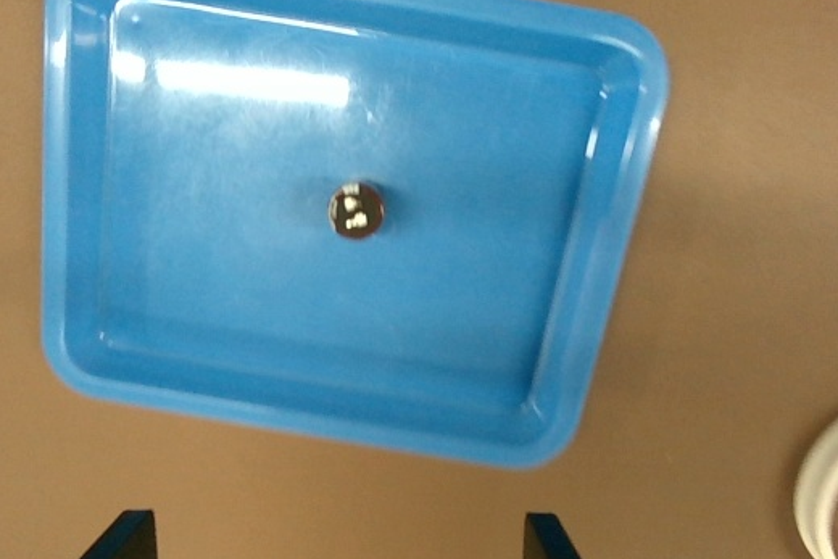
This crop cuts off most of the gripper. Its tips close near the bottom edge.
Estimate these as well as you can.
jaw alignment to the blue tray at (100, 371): Left by 16.5 cm; up by 0.4 cm
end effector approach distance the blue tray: 22.9 cm
